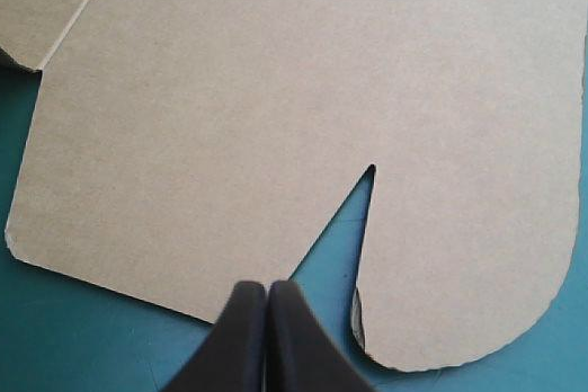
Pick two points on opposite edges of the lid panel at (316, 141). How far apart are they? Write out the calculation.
Real size ≈ 27.7 cm
Endpoints: (31, 128), (578, 154)
Apparent size = √((578 - 31)² + (154 - 128)²) = 548 px
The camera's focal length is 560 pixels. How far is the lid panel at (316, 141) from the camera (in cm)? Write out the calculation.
Depth = focal length · real size / apparent size = 560 · 27.7 / 548 = 28.3 cm
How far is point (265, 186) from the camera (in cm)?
26.8
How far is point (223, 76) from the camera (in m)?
0.298
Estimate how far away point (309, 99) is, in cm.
29.4
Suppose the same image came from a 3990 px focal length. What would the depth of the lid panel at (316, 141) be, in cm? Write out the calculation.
Depth = focal length · real size / apparent size = 3990 · 27.7 / 548 = 201.7 cm
